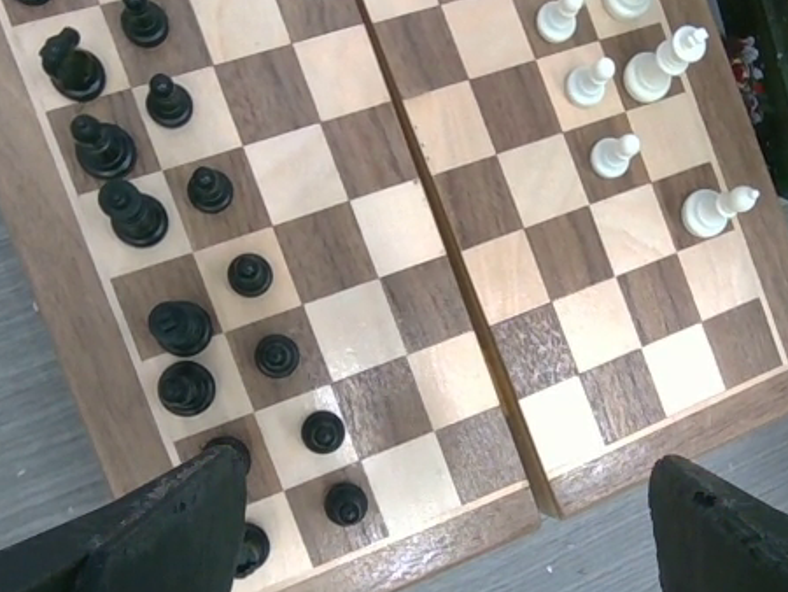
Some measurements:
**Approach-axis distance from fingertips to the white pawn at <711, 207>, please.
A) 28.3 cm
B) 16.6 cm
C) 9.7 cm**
B

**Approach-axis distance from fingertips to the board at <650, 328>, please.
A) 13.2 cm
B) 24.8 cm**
A

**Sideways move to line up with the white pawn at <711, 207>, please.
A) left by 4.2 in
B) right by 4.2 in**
B

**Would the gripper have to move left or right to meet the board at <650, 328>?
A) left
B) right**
B

